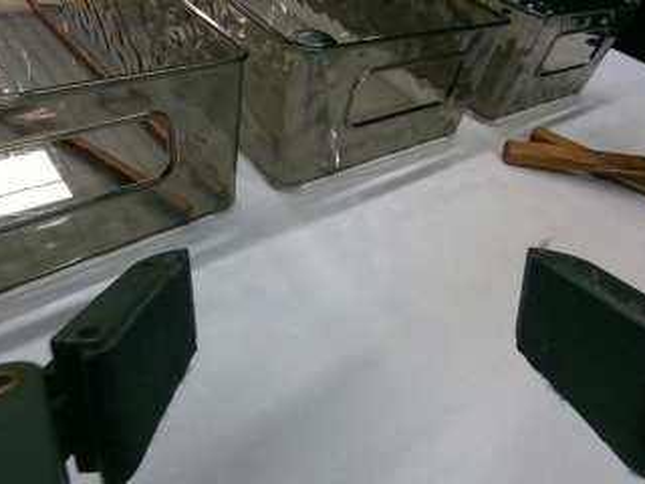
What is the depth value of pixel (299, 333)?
17.3 cm from the camera.
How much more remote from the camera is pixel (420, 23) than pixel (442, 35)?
The gap is 8.6 cm.
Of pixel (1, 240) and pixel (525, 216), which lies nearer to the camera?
Closer: pixel (1, 240)
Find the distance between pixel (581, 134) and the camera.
Roughly 34.0 cm.
